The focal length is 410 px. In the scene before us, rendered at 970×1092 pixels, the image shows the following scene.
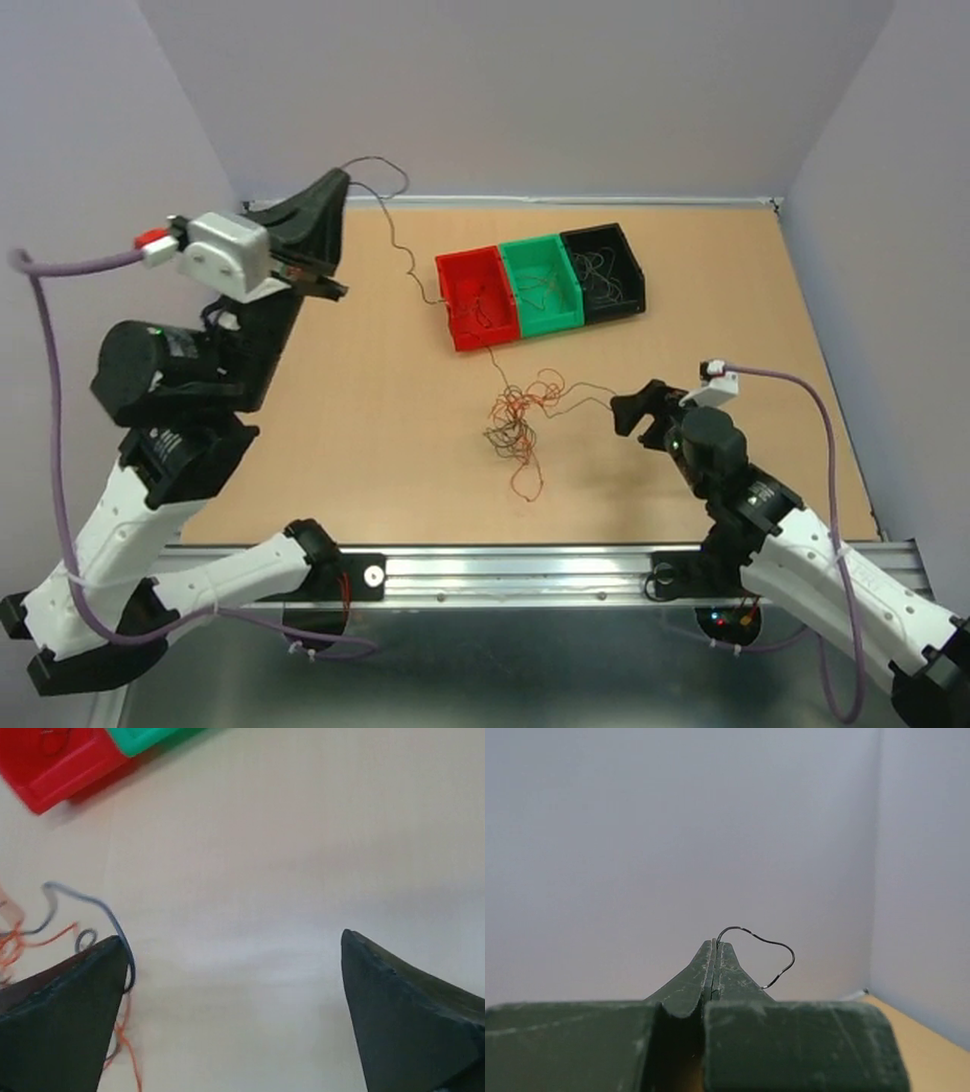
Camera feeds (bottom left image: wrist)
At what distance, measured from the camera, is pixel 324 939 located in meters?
0.249

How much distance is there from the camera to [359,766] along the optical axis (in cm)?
26.2

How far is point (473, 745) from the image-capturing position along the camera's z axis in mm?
229

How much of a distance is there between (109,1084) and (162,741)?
283 millimetres

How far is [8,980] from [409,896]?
361 mm

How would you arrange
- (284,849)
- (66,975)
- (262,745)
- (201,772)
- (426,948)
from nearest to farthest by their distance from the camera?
(66,975)
(426,948)
(284,849)
(262,745)
(201,772)

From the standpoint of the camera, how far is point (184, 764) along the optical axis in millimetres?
342

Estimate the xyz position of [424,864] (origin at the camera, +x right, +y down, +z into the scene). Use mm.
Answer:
(103, -26, 229)

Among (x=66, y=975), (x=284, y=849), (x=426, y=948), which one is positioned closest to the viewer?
(x=66, y=975)

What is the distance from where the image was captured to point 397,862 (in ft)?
0.778

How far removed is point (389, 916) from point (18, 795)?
1.112 feet

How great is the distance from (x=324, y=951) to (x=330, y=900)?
3.1cm

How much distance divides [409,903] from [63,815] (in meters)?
0.340

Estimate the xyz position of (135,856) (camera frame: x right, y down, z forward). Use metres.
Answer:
(-0.090, -0.044, 0.346)

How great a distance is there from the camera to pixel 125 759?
1.116 feet

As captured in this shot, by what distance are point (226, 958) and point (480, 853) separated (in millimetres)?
164

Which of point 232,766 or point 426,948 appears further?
point 232,766

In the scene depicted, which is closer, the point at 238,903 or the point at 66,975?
the point at 66,975

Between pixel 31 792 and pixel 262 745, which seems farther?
pixel 31 792

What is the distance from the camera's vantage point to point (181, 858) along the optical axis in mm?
320

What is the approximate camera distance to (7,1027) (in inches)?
3.01

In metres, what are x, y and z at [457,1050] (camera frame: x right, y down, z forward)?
(0.035, 0.023, 0.067)

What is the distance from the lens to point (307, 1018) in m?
0.244
